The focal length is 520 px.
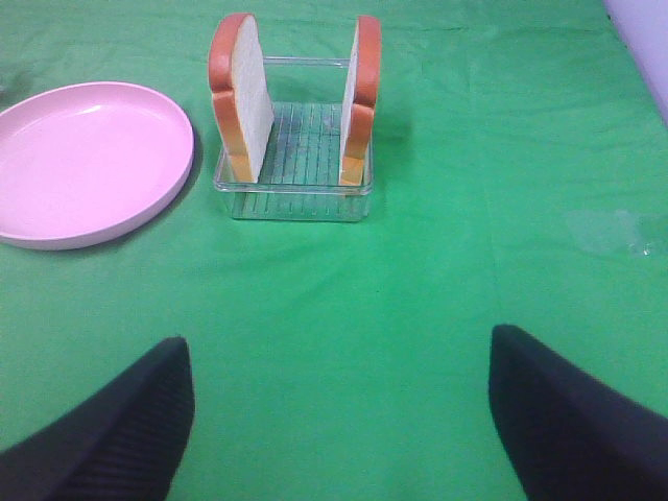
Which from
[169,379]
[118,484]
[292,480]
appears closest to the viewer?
[118,484]

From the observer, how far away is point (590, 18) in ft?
2.276

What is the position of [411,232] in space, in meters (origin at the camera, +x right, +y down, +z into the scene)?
(0.067, 0.000, 0.451)

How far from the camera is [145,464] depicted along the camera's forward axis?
0.304 ft

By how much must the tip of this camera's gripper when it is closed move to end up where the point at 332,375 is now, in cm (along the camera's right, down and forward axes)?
(-0.1, 6.9, 24.6)

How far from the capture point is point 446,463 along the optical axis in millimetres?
329

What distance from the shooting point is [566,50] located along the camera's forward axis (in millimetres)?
643

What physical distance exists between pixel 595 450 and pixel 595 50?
2.230 ft

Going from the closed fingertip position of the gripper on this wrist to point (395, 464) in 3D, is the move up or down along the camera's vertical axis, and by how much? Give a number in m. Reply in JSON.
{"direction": "down", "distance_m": 0.114}

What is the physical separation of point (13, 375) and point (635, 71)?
687mm

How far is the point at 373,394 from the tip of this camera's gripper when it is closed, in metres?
0.251

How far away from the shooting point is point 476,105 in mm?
569

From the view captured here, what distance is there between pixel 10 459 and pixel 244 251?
368mm

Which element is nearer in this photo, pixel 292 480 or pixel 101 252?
pixel 292 480

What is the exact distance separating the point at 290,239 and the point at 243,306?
0.244ft

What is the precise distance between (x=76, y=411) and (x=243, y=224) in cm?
37.4

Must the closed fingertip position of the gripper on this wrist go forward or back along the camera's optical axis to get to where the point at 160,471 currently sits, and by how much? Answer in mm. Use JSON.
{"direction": "back", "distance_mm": 21}

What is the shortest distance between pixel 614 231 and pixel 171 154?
0.403m

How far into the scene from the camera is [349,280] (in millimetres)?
418

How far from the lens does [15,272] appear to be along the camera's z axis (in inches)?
16.62

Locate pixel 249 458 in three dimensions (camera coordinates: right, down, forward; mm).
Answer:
(-53, 143, 330)

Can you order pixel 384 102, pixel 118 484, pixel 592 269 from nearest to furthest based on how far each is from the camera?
pixel 118 484 < pixel 592 269 < pixel 384 102

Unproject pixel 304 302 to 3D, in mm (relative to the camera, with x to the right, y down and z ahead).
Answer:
(-23, 55, 405)

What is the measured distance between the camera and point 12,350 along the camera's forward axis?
0.379 m

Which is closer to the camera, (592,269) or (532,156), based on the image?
(592,269)

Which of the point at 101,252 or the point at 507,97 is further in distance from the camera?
the point at 507,97

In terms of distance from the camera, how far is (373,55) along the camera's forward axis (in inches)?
15.96
